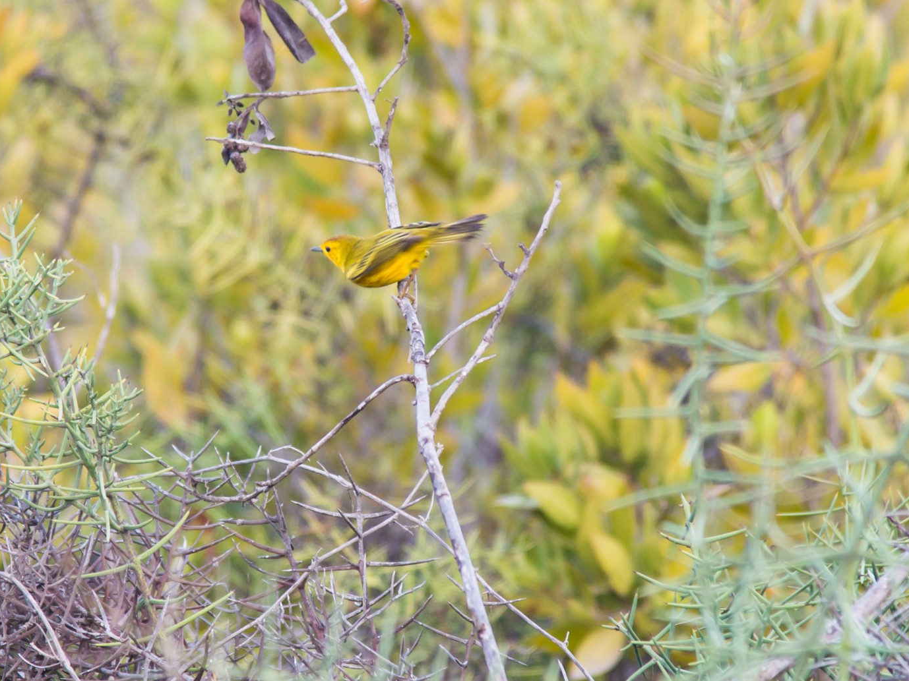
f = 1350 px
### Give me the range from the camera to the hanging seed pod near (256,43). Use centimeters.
83.7cm

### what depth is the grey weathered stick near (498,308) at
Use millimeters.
743mm

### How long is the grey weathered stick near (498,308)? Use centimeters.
15.8cm

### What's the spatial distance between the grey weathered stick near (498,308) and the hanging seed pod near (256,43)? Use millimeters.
241mm

